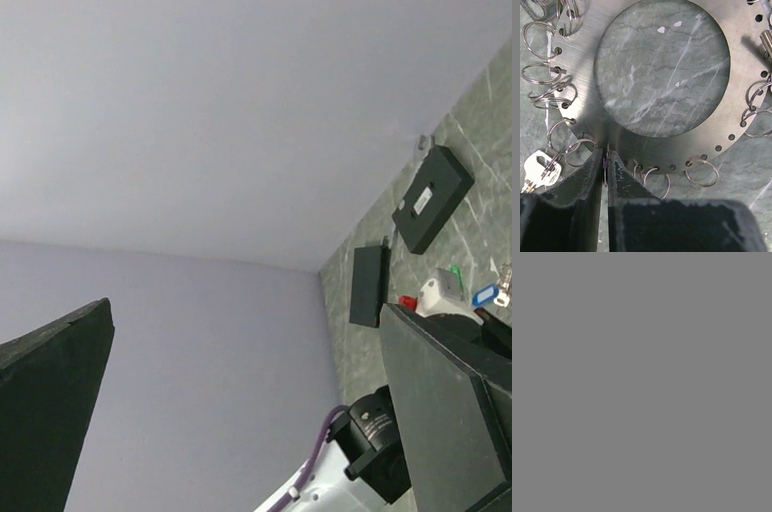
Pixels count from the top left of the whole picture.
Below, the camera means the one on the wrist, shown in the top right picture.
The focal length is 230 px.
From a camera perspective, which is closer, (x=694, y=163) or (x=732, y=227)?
(x=732, y=227)

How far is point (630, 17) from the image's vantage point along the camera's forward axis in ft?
0.46

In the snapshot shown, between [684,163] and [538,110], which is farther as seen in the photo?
[684,163]

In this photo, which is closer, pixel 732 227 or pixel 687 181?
pixel 732 227

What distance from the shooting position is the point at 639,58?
0.477 ft

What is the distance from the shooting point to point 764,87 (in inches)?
6.16

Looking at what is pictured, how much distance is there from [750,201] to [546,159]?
0.15 meters

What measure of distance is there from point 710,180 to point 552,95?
0.13 meters

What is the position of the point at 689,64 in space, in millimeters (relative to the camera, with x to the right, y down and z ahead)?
(28, -39, 151)

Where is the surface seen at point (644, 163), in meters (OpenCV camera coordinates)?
(-0.002, 0.026, 0.160)

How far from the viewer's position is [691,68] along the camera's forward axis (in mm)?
152

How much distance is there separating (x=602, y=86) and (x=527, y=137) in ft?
0.20

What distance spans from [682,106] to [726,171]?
0.06 meters

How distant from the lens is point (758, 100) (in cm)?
15.9

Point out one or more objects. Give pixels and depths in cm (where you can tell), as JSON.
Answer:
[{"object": "silver key", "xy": [540, 171], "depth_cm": 15.1}, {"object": "keyring", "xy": [578, 79]}]

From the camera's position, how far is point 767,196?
182 mm

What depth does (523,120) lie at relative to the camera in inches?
5.60

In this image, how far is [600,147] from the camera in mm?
153
